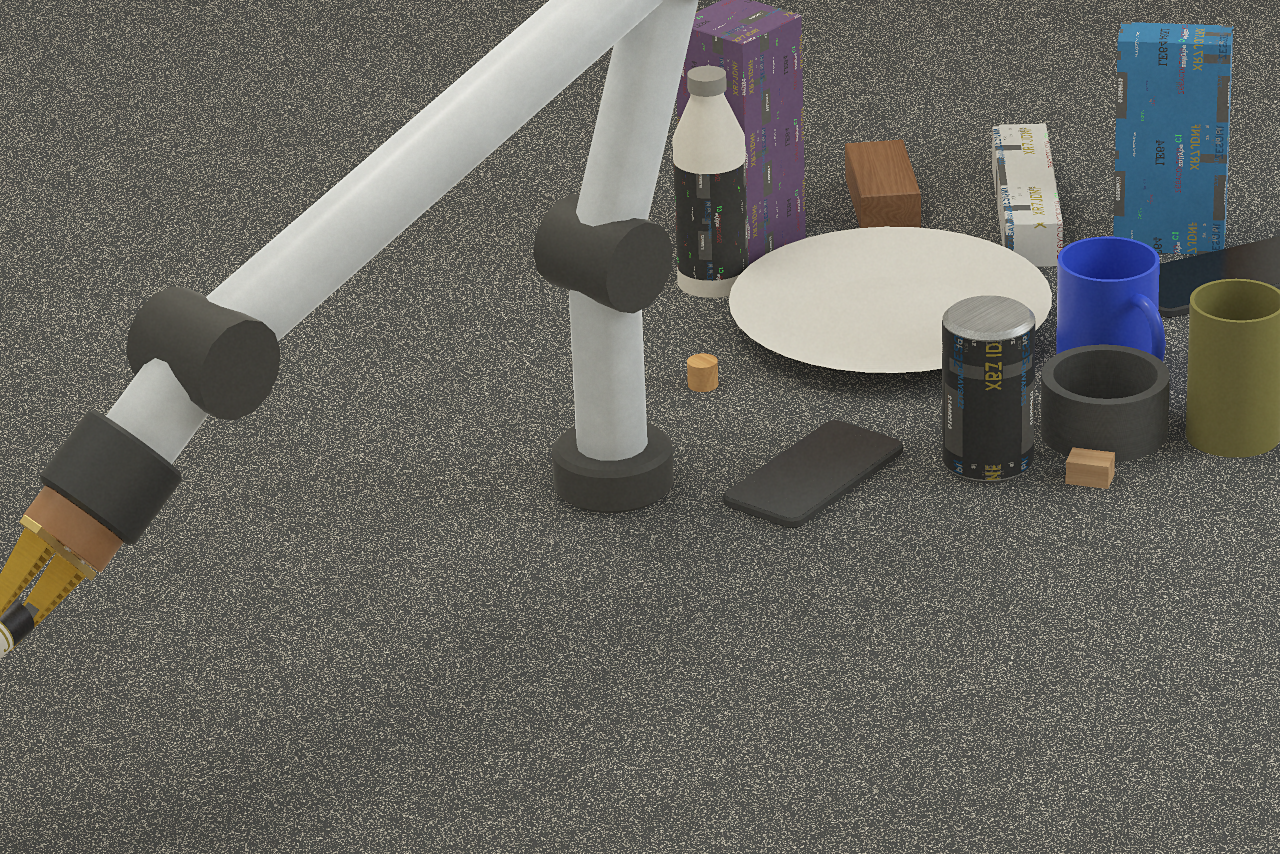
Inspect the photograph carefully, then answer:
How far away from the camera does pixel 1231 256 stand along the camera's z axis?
10.367 feet

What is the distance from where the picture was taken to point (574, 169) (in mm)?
3368

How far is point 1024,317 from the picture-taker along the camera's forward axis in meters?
2.83

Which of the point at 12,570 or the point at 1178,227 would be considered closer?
the point at 12,570

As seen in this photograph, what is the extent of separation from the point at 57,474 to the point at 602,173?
0.48m

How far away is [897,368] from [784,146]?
0.861 feet

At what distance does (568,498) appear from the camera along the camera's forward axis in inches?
112.69

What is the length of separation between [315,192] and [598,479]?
0.61 meters

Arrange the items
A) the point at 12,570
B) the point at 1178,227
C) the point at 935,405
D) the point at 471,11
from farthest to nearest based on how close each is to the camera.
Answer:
1. the point at 471,11
2. the point at 1178,227
3. the point at 935,405
4. the point at 12,570

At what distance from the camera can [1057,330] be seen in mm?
3001

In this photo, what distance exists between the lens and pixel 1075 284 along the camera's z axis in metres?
2.96

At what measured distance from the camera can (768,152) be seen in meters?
3.16

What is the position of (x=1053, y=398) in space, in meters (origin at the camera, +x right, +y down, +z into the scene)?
(0.299, -0.021, 2.894)

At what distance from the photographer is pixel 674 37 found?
2746mm

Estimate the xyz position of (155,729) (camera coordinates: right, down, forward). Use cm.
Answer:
(-31.9, 19.9, 262.9)

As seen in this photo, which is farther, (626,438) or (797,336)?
(797,336)

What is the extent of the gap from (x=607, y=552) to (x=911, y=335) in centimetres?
38.4

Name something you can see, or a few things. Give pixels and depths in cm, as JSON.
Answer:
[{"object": "block", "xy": [1090, 468], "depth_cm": 285.7}, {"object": "box", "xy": [1173, 135], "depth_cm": 313.6}]
